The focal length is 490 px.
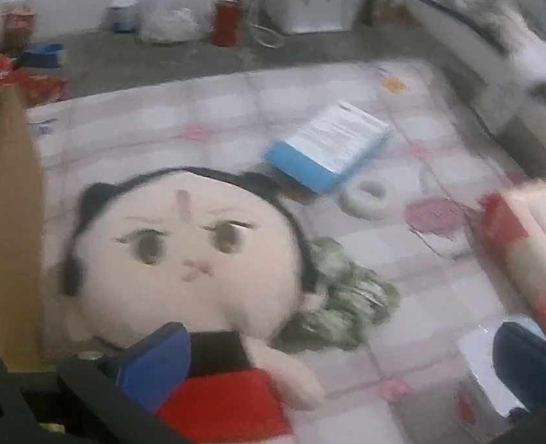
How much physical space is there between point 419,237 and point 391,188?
0.058 m

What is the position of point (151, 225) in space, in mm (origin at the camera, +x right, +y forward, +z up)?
(-70, 276, -2)

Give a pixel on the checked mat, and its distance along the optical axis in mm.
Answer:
(403, 154), 497 mm

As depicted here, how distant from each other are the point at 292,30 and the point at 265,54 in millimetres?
182

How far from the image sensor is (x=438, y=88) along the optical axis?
578 millimetres

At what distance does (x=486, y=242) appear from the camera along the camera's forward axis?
1.356ft

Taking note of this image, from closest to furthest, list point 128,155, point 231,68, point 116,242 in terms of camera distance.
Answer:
point 116,242
point 128,155
point 231,68

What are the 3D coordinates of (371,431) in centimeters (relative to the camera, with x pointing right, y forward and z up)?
(6.2, 29.9, -14.0)

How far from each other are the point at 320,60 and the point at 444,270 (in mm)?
1231

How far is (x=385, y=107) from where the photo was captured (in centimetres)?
54.6

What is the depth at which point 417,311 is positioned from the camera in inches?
14.38

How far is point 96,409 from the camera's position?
75 millimetres

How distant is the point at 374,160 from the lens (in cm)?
48.6

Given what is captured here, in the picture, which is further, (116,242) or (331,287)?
(331,287)

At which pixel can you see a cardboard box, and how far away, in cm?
(6, 212), 32.2 cm

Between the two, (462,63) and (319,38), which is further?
(319,38)

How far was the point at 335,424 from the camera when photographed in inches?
11.89

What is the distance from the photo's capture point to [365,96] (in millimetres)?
554

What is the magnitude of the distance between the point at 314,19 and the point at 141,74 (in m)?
0.633
